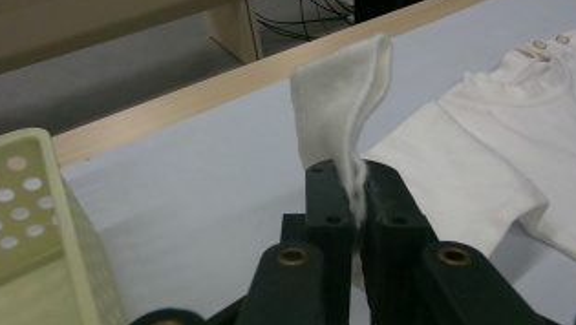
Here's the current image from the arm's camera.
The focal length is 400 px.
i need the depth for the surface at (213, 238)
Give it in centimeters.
Roughly 26.4cm
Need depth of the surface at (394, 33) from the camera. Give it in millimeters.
Roughly 498mm
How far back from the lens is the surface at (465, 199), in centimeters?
Roughly 22.6cm
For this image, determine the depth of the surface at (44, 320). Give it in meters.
Roughly 0.234m
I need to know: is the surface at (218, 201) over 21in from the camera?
No
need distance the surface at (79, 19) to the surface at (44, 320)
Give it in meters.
Roughly 1.457m
